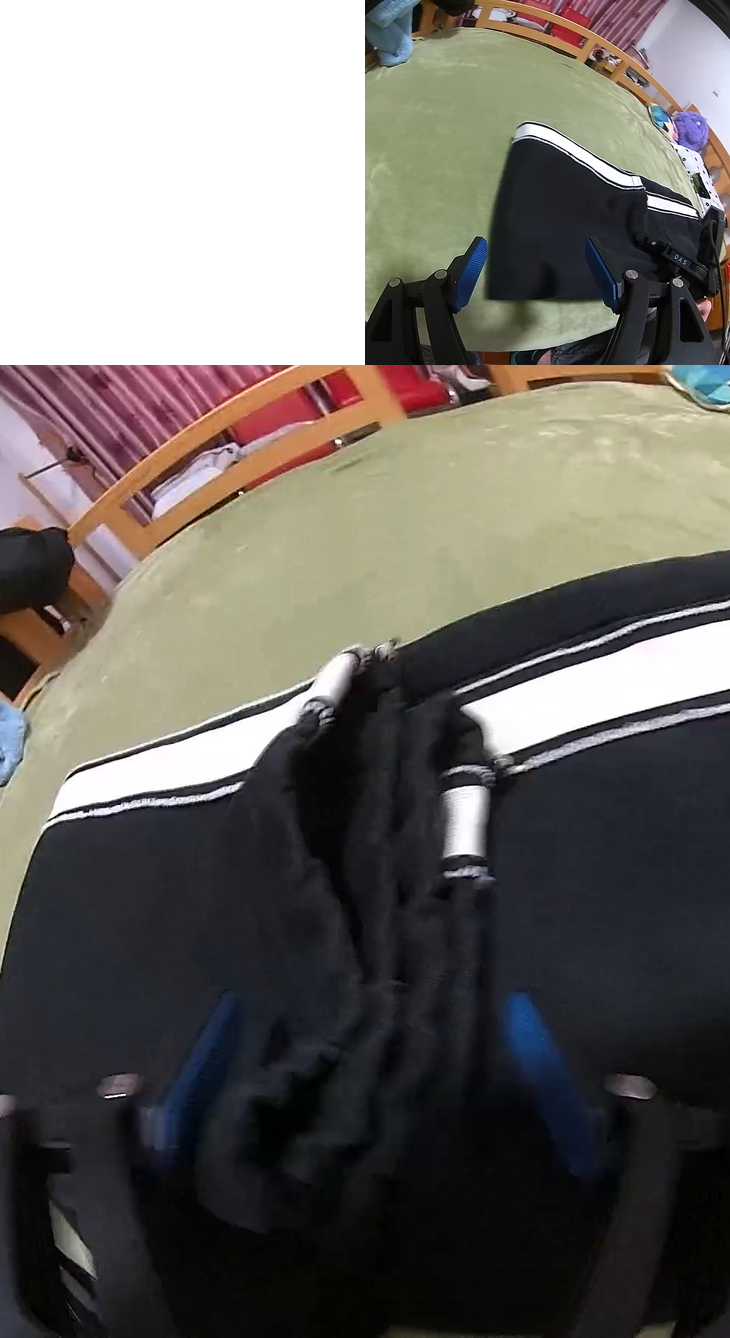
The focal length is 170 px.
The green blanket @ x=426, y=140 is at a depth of 20.9 cm.
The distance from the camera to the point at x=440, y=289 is 5.5 cm.
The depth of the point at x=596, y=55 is 151.5 cm.
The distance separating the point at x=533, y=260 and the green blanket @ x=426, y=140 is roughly 22.8 cm.
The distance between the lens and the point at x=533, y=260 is 17.6 cm.
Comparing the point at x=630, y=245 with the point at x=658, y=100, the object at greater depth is the point at x=658, y=100.
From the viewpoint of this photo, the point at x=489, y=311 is 13.5 cm away.
